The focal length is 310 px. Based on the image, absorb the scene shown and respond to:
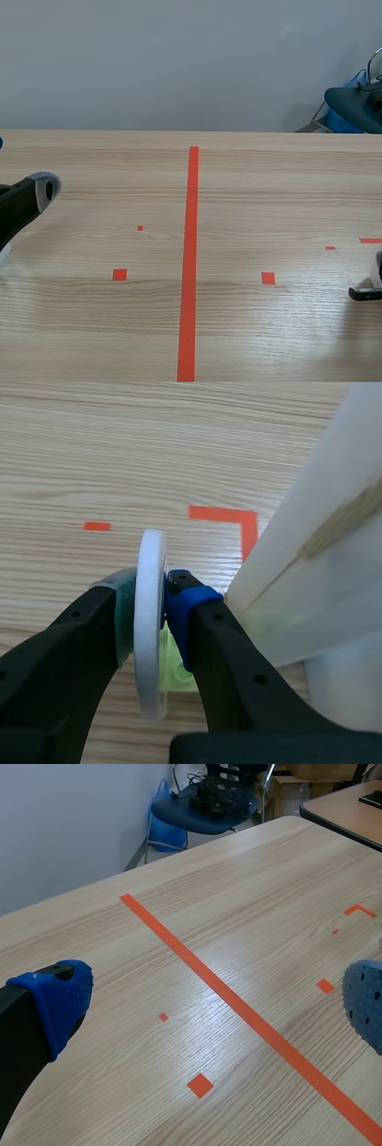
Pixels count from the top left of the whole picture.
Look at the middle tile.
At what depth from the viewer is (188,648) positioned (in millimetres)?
104

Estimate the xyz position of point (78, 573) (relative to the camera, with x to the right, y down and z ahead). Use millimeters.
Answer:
(-63, 0, 173)

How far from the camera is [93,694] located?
9.2cm

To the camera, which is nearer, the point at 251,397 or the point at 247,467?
the point at 247,467

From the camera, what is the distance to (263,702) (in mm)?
58

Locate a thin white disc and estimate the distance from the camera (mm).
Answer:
(150, 620), 89 mm

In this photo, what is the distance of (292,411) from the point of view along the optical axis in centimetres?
24.4

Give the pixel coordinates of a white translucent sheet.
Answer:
(339, 541)

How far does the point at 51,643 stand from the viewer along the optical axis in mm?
71

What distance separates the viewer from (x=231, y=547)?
0.19 metres

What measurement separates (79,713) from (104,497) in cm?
14.2

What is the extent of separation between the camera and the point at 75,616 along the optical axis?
0.09 meters

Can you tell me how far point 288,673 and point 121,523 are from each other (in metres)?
0.13

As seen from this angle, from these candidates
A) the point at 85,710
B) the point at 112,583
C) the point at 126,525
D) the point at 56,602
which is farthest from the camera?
the point at 126,525

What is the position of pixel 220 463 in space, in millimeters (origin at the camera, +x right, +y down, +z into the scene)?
(21, -76, 215)

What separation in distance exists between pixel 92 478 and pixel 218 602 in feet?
0.46

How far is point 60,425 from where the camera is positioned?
0.691 feet

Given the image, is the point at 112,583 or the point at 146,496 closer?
the point at 112,583

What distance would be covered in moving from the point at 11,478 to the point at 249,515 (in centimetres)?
15.2
